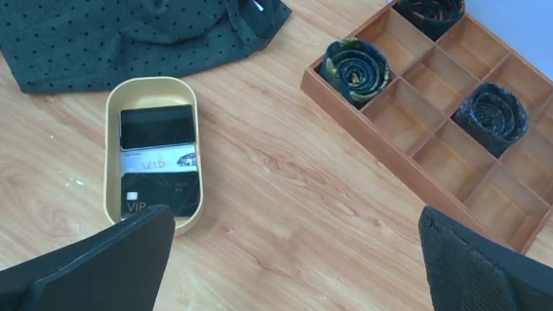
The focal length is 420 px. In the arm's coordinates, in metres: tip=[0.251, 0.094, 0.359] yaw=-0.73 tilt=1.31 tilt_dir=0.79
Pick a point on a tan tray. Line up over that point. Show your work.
Tan tray: at (499, 194)
Going straight down, the gripper lands at: (249, 309)
Gap right in the picture ≈ 0.299 m
Gap up in the picture ≈ 0.134 m
Picture right, in the arm's axes = (cos(yaw), sin(yaw)) = (cos(-0.73), sin(-0.73)) = (0.745, -0.667)
Picture up, in the arm's axes = (-sin(yaw), cos(yaw)) = (0.667, 0.745)
Move = gap right · picture right + gap up · picture up = 0.299 · (0.745, -0.667) + 0.134 · (0.667, 0.745) = (0.312, -0.100) m
Target = tip + move = (0.251, 0.094) + (0.312, -0.100) = (0.563, -0.006) m
Distance to move = √(0.312² + (-0.100)²) = 0.328 m
Already lined up (within 0.02 m)? 0.328 ≥ 0.02, so no
